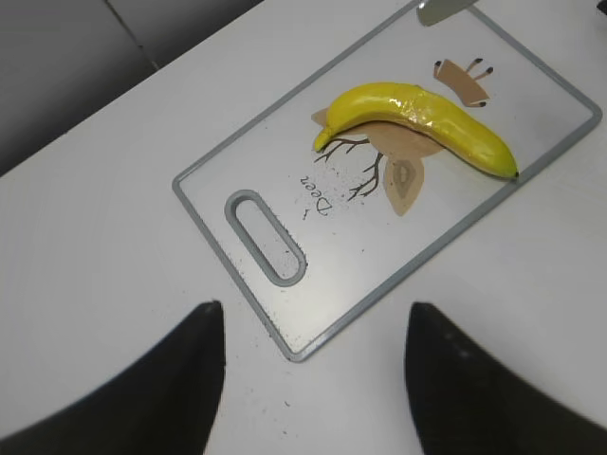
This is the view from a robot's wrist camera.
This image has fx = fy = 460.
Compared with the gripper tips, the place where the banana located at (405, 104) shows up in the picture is higher.
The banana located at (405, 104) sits 35 cm from the gripper's fingertips.
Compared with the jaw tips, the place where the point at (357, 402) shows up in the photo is lower.
